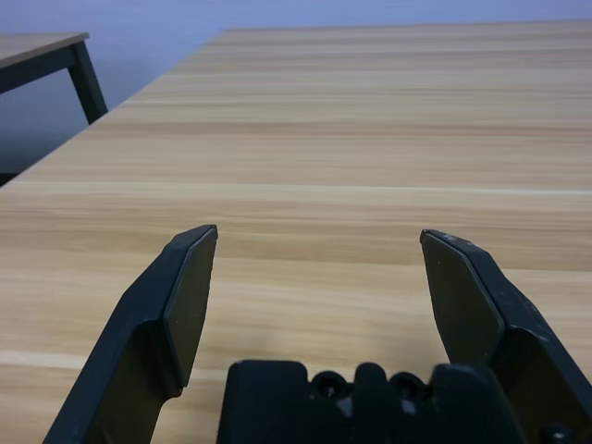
Query: depth of the point at column 195, row 193
Measure in inches.
Result: 10.7 inches.
Query: depth of the point at column 339, row 355
Measure in inches.
Result: 6.2 inches.
Query: depth of the point at column 511, row 171
Measure in inches.
Result: 11.1 inches.
